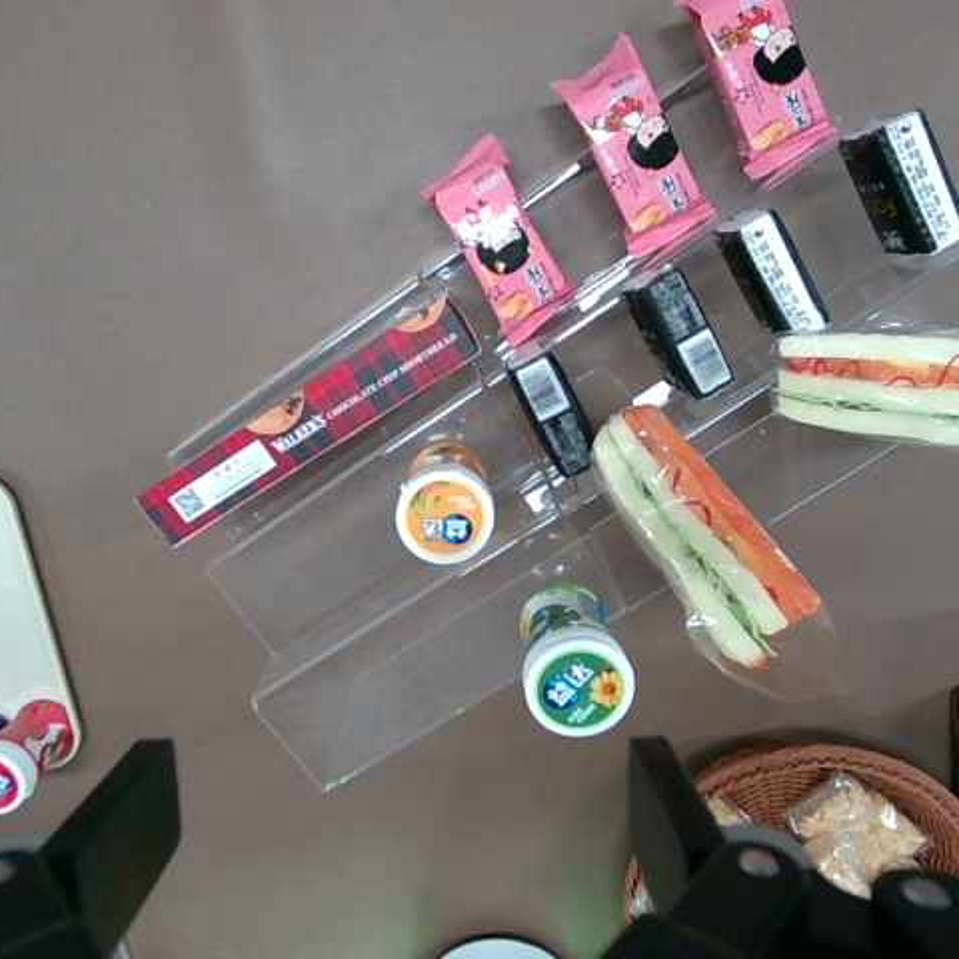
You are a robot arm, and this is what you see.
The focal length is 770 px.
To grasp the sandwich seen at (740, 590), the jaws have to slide right.
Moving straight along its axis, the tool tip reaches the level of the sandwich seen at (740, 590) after 21.0 cm.
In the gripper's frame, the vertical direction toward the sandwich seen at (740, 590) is down.
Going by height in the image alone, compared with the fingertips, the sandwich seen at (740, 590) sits higher.
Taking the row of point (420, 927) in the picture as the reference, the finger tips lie above it.
